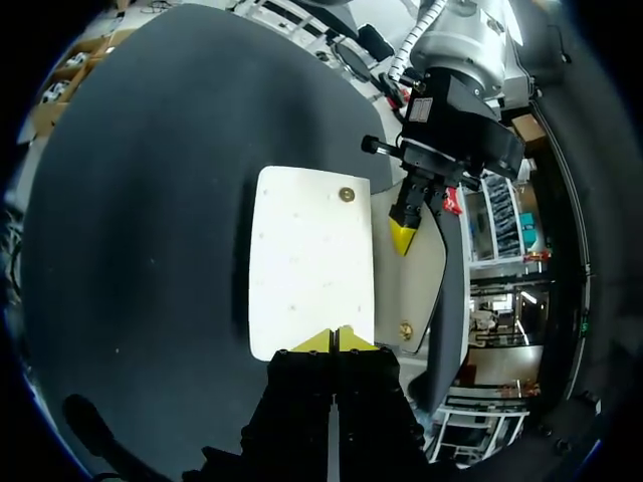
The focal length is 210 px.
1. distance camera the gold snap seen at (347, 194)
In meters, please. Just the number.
0.228
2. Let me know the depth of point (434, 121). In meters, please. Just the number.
0.133
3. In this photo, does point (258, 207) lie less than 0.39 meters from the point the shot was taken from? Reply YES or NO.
YES
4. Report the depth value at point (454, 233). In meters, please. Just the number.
1.192
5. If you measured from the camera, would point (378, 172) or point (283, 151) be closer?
point (283, 151)
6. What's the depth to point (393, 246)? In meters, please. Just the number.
0.235
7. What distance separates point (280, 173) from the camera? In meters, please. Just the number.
0.210
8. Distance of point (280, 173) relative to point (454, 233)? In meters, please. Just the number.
1.281
